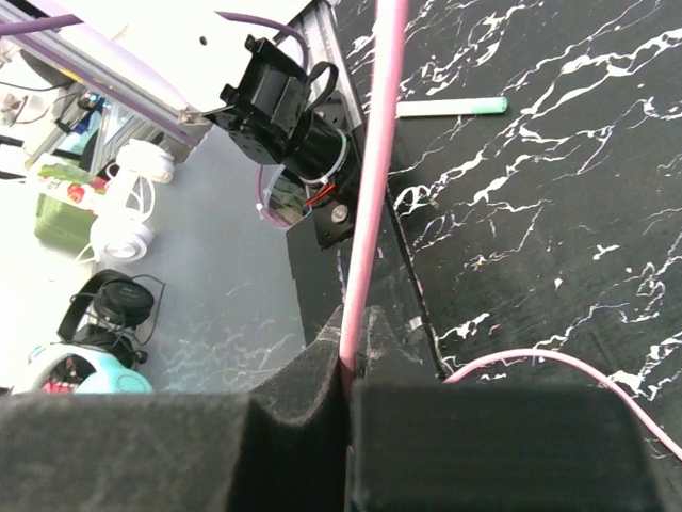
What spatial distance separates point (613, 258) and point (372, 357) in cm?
24.4

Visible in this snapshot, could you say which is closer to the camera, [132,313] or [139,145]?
[132,313]

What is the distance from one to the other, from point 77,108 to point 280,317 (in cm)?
101.1

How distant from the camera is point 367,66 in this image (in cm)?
52.9

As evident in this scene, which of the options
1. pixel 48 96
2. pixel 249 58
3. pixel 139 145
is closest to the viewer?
pixel 249 58

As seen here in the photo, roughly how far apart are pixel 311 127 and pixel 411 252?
157mm

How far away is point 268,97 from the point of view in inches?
15.34

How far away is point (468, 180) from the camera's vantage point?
37.3cm

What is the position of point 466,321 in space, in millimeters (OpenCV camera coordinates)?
(91, 48, 328)

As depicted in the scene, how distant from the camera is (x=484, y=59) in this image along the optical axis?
41.1 cm

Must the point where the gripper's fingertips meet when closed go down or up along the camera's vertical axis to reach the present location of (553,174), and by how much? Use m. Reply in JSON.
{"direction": "up", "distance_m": 0.079}

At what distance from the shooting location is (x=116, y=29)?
34.0 cm

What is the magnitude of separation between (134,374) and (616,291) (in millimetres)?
510

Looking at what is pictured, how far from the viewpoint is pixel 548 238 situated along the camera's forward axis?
309 millimetres

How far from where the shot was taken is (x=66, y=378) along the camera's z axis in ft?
1.943

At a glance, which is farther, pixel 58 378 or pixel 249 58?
pixel 58 378

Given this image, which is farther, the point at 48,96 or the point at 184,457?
the point at 48,96

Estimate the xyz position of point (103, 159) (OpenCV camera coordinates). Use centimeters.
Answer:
(-46.3, -19.0, 95.2)

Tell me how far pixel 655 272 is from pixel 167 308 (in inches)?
21.88

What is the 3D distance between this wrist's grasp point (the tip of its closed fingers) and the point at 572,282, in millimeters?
200

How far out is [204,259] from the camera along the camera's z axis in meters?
0.612

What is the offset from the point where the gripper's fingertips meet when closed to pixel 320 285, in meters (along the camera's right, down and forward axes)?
(-0.025, 0.009, 0.296)

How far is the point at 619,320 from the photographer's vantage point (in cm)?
26.0

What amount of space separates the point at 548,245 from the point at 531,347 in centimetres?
7.1

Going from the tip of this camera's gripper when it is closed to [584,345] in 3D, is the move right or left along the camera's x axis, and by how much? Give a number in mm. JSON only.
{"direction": "right", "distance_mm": 143}

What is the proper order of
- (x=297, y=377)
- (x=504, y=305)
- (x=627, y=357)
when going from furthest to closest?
(x=504, y=305), (x=627, y=357), (x=297, y=377)

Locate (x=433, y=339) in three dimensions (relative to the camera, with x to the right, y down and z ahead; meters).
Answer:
(0.070, 0.063, 0.344)
